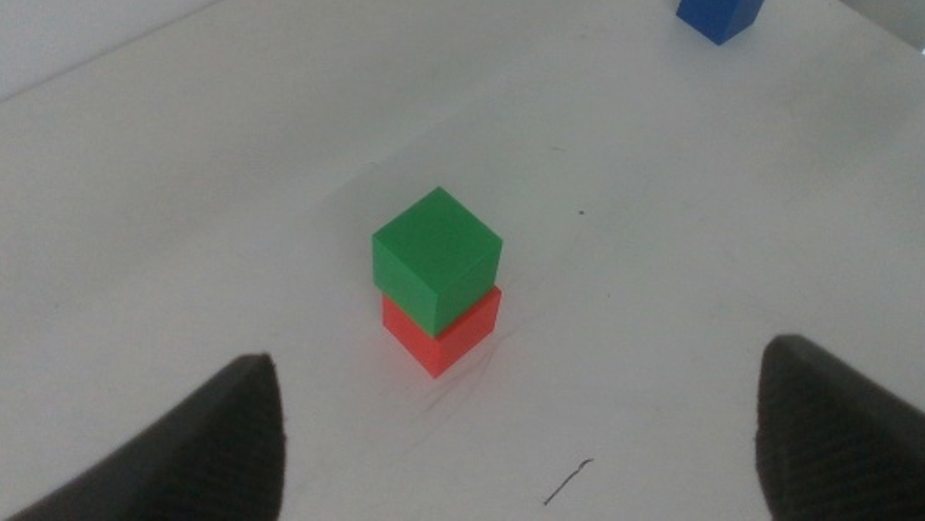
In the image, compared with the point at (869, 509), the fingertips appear higher.
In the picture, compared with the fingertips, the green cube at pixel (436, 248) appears higher.
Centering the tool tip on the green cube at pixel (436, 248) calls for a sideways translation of 3.7 cm left.
